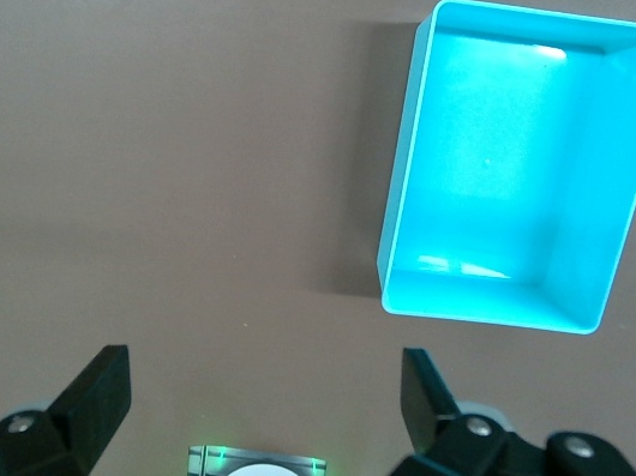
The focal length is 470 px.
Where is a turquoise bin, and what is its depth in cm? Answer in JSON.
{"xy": [535, 107], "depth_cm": 54.2}
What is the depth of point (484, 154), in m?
0.555
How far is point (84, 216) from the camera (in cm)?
57.6
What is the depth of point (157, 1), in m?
0.519
